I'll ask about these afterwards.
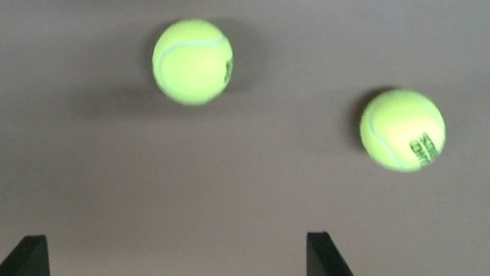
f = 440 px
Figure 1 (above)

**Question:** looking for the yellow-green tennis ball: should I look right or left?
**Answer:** right

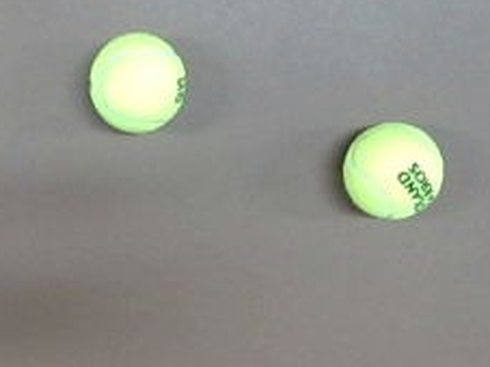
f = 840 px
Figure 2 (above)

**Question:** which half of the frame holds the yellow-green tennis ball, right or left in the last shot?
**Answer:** left

